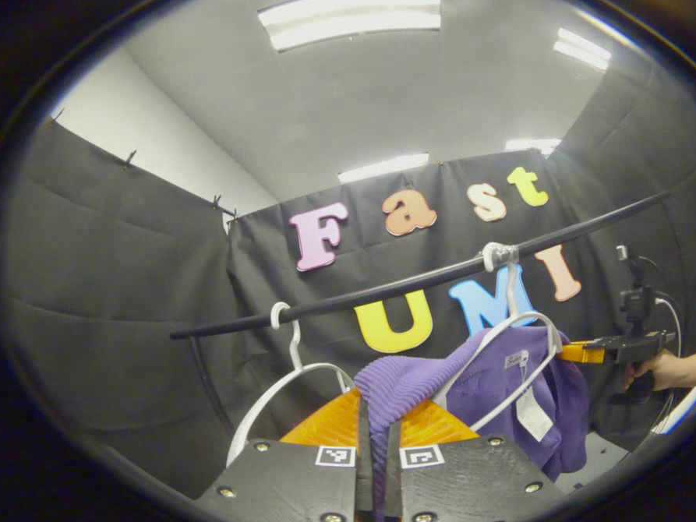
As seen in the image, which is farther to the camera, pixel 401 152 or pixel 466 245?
pixel 401 152

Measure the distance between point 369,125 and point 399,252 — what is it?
180.6 cm

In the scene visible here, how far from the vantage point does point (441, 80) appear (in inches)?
58.22

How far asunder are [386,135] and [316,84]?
1.012 m

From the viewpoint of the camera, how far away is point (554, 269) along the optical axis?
2.598 ft

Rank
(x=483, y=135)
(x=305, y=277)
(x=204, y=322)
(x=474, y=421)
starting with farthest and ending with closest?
(x=483, y=135) > (x=305, y=277) > (x=204, y=322) > (x=474, y=421)

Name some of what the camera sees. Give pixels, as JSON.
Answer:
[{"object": "white hanger", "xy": [512, 298]}]

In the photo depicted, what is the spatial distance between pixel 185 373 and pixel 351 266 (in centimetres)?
82.6

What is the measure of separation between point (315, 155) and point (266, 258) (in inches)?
71.71

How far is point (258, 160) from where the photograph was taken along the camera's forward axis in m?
2.338

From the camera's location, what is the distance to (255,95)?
4.895 ft

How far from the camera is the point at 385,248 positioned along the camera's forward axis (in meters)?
1.046

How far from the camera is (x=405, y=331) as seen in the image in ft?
2.897

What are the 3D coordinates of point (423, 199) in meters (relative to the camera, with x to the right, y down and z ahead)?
(0.352, -0.332, 1.100)

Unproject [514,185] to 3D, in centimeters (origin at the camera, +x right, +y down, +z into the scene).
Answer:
(84.6, -44.4, 101.3)

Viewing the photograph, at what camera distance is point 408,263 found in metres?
0.994

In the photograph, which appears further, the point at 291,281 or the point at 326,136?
the point at 326,136

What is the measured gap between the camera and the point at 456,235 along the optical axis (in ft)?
3.274
